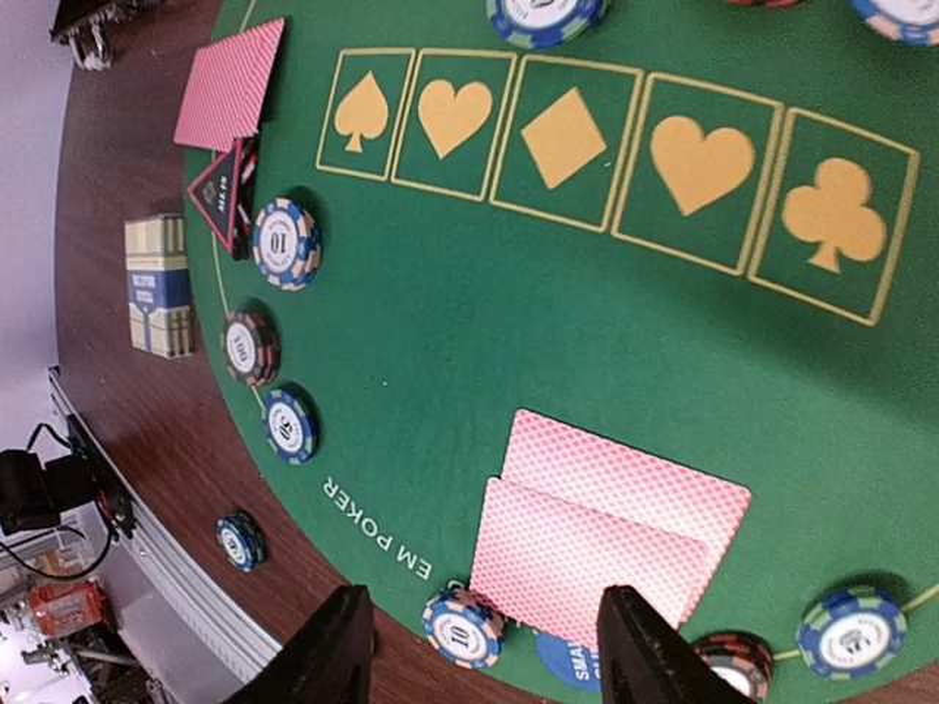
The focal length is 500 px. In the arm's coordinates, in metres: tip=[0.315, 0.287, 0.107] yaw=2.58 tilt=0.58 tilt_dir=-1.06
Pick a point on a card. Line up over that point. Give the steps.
Card: pixel (549, 553)
Where the gripper would land: (608, 472)
Error right in the image ≈ -0.021 m
Error up in the image ≈ -0.038 m
Image right, in the arm's axes = (cos(yaw), sin(yaw)) = (cos(2.58), sin(2.58)) = (-0.846, 0.533)
Image up, in the arm's axes = (-sin(yaw), cos(yaw)) = (-0.533, -0.846)
Move = error right × image right + error up × image up = -0.021 × (-0.846, 0.533) + (-0.038) × (-0.533, -0.846) = (0.038, 0.021) m
New position = tip + move = (0.315, 0.287) + (0.038, 0.021) = (0.353, 0.308) m
Length of the move = √(0.038² + 0.021²) = 0.043 m
Lined up to begin with (within 0.02 m)? 0.043 ≥ 0.02, so no
